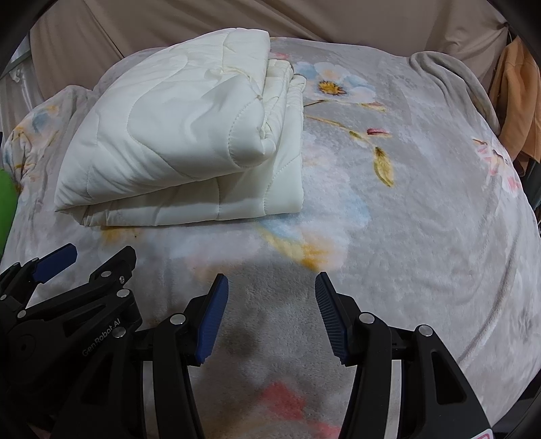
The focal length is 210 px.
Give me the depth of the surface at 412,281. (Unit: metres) approx. 0.16 m
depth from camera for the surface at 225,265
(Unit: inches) approx. 7 in
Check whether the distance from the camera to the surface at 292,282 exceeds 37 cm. nope
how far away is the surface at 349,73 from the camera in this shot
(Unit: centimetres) approx. 34 cm
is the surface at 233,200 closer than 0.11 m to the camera nope
